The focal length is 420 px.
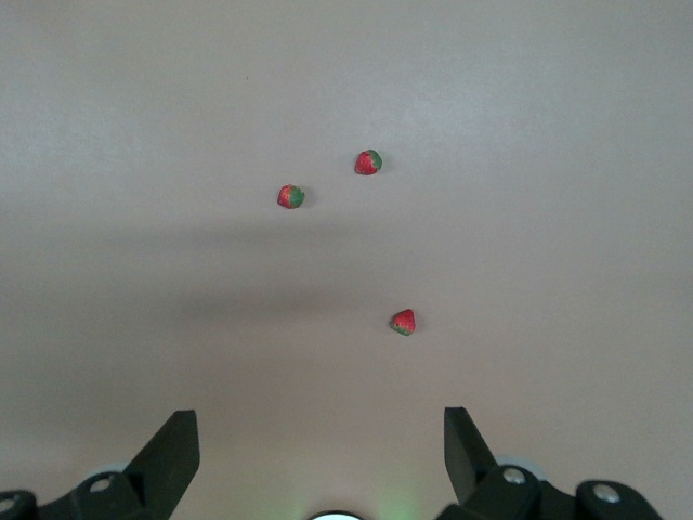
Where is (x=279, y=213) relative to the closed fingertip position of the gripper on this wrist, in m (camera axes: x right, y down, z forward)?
(-0.085, -0.126, 0.417)

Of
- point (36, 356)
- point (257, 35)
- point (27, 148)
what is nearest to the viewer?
point (257, 35)

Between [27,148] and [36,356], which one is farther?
[36,356]

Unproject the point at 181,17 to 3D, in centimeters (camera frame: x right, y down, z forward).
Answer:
(-21.2, -30.8, 52.4)

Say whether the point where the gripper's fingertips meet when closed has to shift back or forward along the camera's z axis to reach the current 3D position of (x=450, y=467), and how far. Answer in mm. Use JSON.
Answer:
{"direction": "back", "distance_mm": 25}

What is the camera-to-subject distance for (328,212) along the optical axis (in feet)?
1.896

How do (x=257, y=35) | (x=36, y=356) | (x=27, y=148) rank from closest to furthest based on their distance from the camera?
(x=257, y=35), (x=27, y=148), (x=36, y=356)

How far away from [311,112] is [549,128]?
0.310 meters

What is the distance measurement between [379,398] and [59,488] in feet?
1.872

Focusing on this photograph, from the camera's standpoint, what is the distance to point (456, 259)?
0.588 metres

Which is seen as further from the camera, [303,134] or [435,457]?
[435,457]

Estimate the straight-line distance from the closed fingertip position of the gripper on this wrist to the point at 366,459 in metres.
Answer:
0.570

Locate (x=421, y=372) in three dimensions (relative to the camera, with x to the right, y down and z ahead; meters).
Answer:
(0.109, 0.166, 0.630)

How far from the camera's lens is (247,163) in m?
0.565

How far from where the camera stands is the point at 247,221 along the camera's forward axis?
0.585 m

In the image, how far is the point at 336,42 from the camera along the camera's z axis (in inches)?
20.62

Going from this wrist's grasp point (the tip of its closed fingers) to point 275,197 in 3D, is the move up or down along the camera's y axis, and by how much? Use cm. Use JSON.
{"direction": "up", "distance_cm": 14.7}

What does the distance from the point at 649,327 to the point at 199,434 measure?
702mm

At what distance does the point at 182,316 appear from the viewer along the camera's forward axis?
623 millimetres

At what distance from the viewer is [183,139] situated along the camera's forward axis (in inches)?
22.05

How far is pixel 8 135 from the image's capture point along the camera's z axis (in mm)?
568

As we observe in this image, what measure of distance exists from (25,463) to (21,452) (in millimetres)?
22

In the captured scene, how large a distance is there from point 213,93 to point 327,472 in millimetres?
596

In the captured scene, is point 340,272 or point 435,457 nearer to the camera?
point 340,272

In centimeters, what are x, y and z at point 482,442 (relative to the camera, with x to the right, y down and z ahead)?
(3.9, 5.3, 12.3)

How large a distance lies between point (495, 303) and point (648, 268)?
0.215 metres

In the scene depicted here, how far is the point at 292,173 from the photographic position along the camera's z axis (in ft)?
1.858
